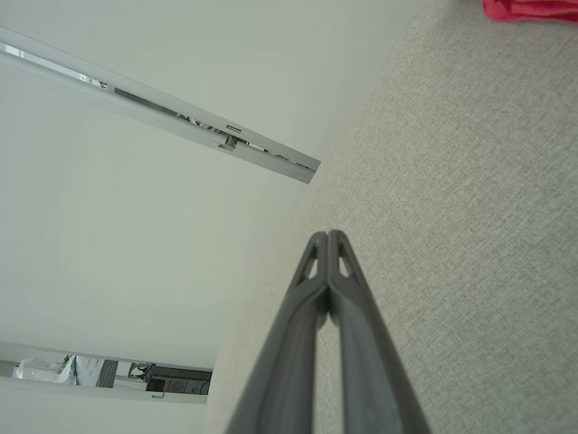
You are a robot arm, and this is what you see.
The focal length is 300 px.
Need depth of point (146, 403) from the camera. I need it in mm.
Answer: 991 mm
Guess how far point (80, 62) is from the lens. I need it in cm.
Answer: 63.3 cm
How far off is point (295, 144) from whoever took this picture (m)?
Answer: 0.759 m
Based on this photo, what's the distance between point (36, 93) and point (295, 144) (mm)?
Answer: 571 mm
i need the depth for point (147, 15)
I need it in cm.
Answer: 59.1 cm
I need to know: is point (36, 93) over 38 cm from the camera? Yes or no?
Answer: Yes
